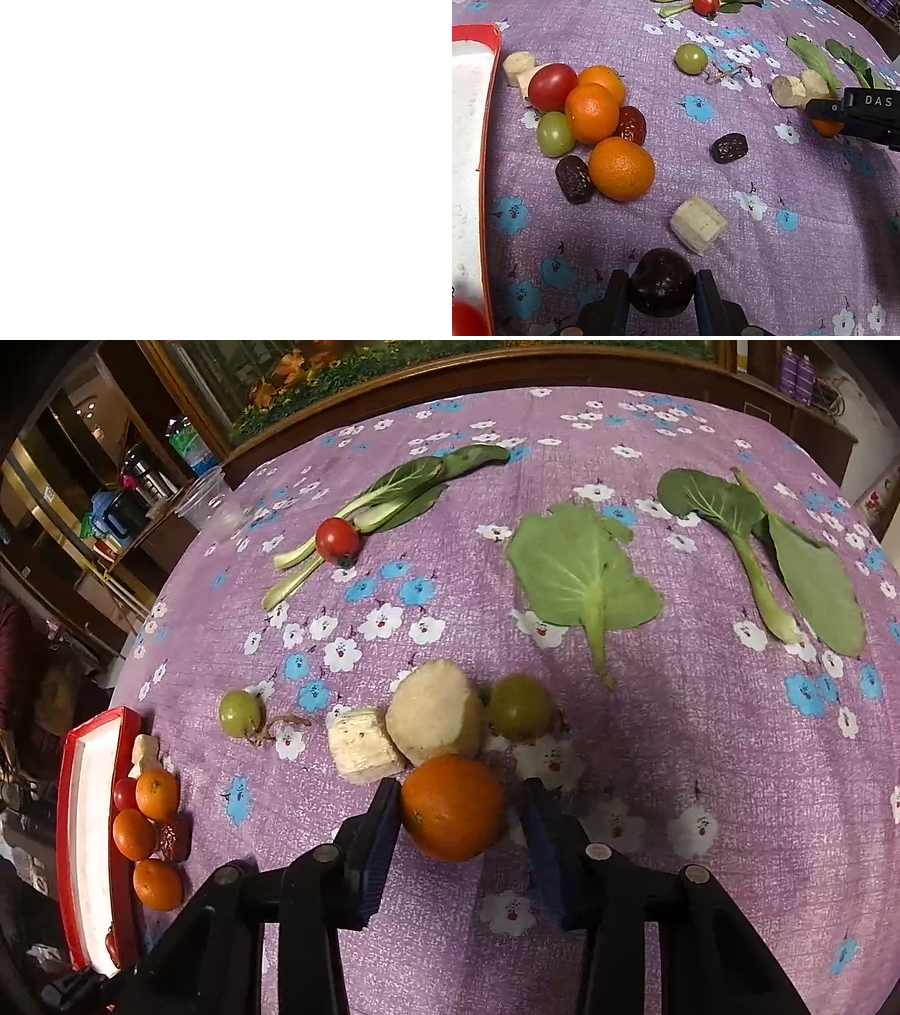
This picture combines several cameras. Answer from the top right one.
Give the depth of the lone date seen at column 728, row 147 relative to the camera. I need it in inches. about 7.5 in
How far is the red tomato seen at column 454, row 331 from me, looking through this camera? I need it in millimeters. about 92 mm
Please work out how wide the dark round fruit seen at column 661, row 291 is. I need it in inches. about 1.0 in
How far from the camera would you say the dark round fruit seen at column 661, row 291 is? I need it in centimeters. about 10.7 cm
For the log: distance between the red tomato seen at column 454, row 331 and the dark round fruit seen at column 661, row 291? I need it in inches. about 3.6 in
